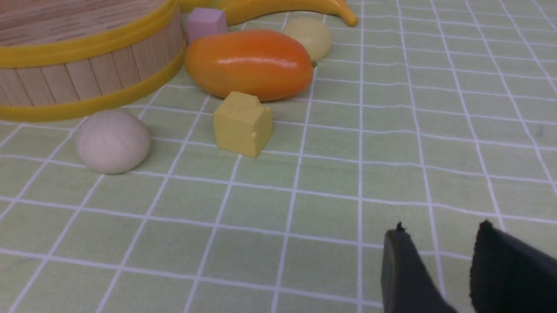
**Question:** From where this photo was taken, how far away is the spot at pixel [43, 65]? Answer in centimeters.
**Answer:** 31.0 cm

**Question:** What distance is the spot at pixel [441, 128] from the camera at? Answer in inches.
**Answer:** 13.5 in

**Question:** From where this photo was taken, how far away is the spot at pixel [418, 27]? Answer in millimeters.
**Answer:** 481 mm

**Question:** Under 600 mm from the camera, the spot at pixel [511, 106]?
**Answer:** Yep

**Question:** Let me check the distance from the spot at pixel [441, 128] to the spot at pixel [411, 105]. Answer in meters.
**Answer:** 0.038 m

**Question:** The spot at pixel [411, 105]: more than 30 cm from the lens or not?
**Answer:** Yep

